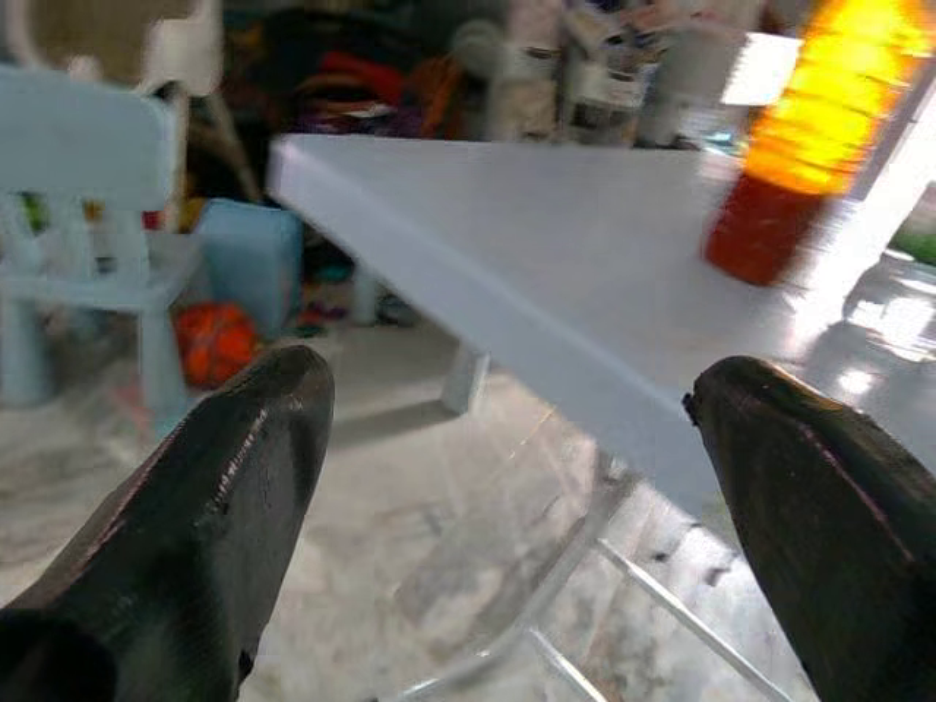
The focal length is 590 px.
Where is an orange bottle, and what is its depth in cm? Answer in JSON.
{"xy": [863, 51], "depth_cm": 31.0}
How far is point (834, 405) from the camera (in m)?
0.076
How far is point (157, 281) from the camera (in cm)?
110.3
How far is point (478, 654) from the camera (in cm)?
85.7
